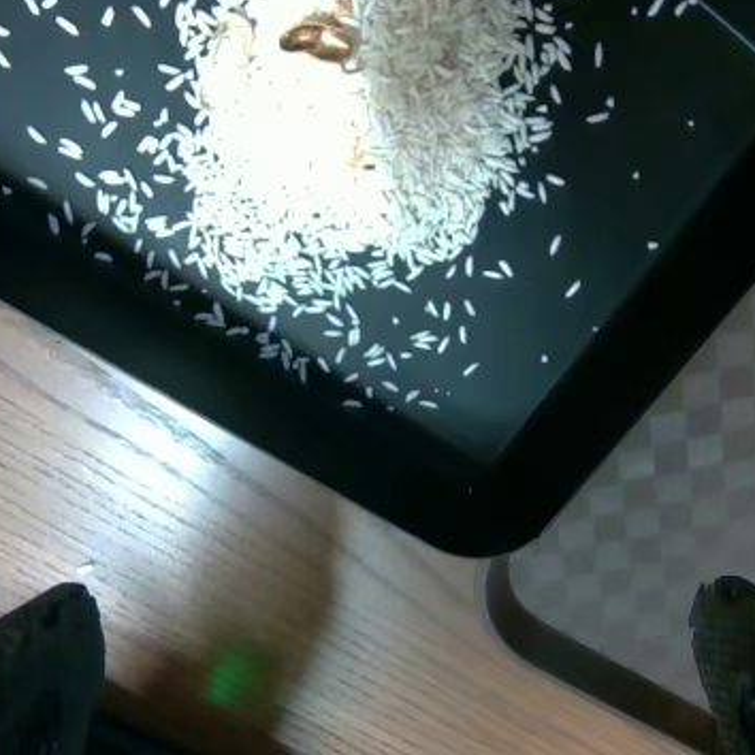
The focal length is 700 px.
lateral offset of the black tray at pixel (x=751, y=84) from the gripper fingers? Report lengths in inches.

Right: 4.3 inches

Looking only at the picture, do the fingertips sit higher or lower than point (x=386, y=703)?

Higher

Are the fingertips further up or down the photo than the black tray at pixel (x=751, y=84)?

Down

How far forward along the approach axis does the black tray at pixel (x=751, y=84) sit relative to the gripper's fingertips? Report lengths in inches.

6.1 inches

